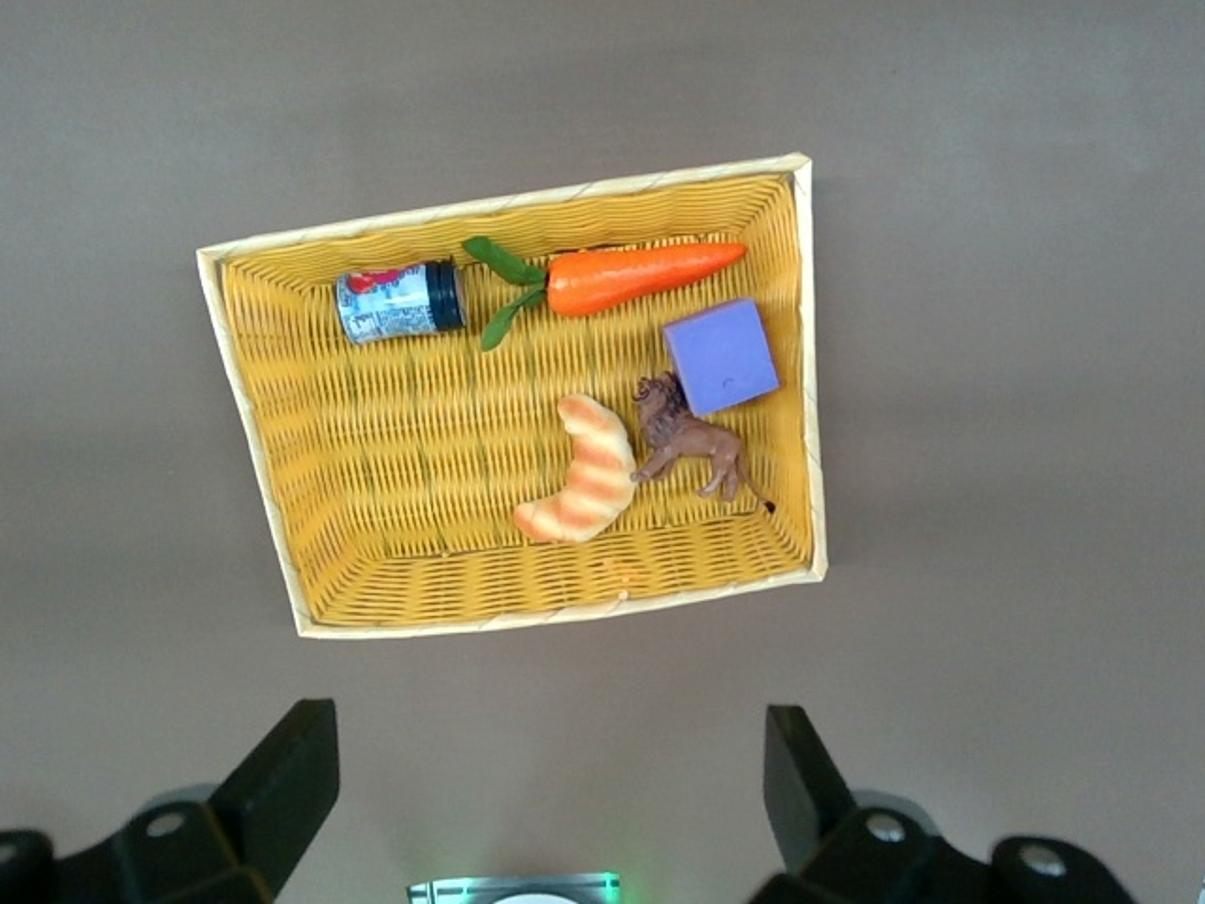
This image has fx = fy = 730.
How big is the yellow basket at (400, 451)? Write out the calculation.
True size ≈ 38.2 cm
Edges: (253, 453), (814, 366)
Size in pixels = sqrt((814 - 253)^2 + (453 - 366)^2) = 568 px
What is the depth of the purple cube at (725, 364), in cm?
47.7
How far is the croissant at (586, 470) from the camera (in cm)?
54.6
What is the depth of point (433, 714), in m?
0.614
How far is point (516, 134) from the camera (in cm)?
49.7
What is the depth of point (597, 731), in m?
0.623
